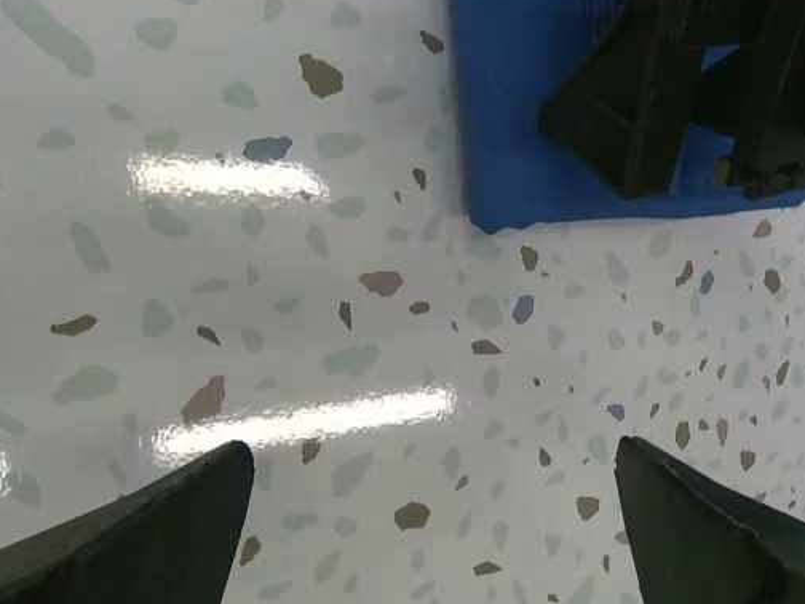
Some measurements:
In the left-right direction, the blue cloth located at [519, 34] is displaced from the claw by thirty-two millimetres right.
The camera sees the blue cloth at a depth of two hundred sixty-nine millimetres.
